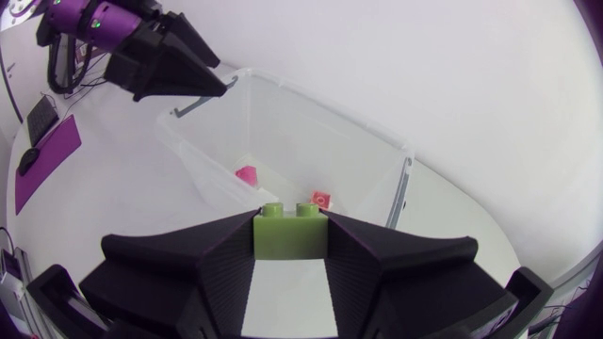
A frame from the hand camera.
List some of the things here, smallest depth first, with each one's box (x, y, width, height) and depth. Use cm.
pink toy brick: [310, 191, 21, 19], 35.7 cm
clear plastic bin: [156, 69, 258, 159], 37.8 cm

